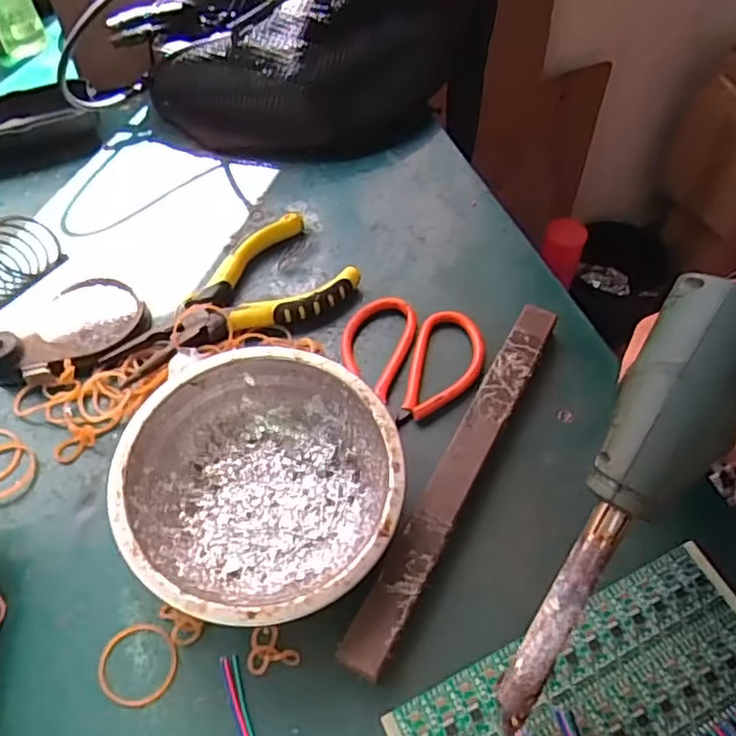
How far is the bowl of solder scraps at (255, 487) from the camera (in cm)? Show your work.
Edge pixels: (107, 487), (406, 487)
Actual size ~ 14.2 cm
Size in the image = 406 - 107 = 299 px
Focal length ~ 640 px
Distance = focal length * actual size / size in the image = 640 * 14.2 / 299 = 30.4 cm
